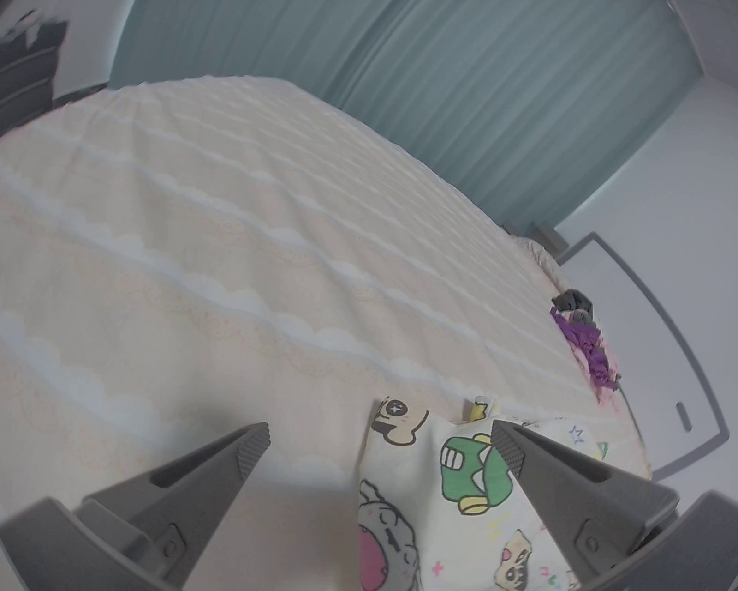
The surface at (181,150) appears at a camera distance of 7.2 in.
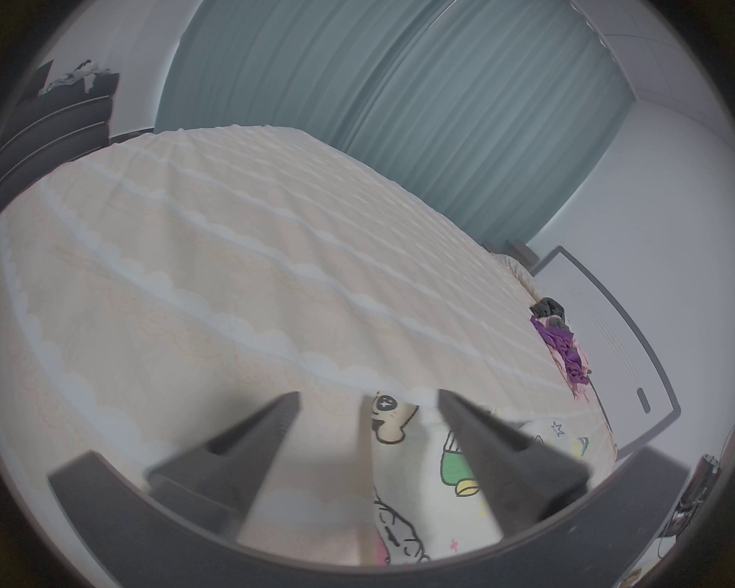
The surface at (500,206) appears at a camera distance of 51.2 in.
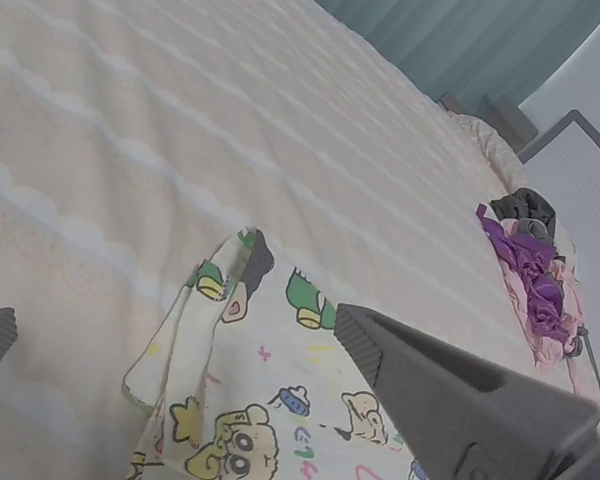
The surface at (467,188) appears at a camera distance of 31.7 in.
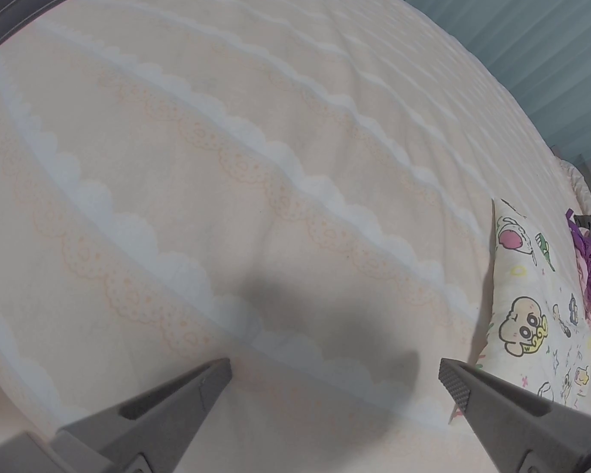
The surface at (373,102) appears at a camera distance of 6.6 in.
